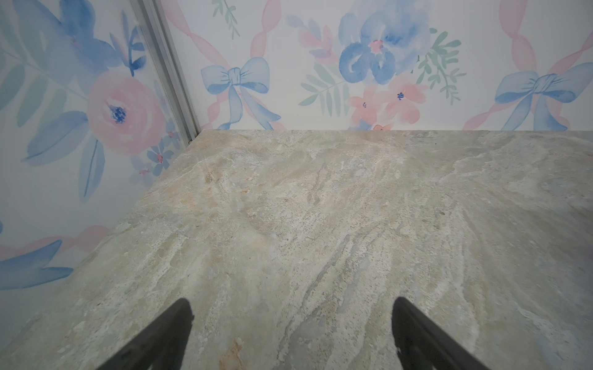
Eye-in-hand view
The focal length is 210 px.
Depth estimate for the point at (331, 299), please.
7.3 in

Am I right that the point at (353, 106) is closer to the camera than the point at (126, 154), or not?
No

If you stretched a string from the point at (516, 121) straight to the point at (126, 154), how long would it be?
28.2 in

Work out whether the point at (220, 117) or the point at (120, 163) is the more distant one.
The point at (220, 117)

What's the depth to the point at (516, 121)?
16.0 in

